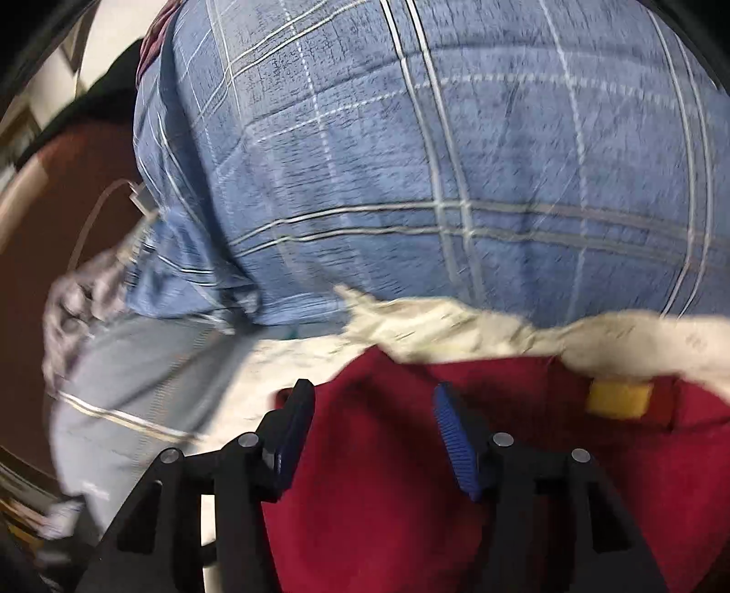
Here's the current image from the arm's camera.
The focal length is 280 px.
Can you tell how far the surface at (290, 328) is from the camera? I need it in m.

0.268 m

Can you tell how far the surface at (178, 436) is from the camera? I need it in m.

0.250 m

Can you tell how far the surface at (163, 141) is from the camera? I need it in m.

0.204 m

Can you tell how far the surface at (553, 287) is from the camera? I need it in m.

0.132 m

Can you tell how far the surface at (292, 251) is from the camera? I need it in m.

0.210 m

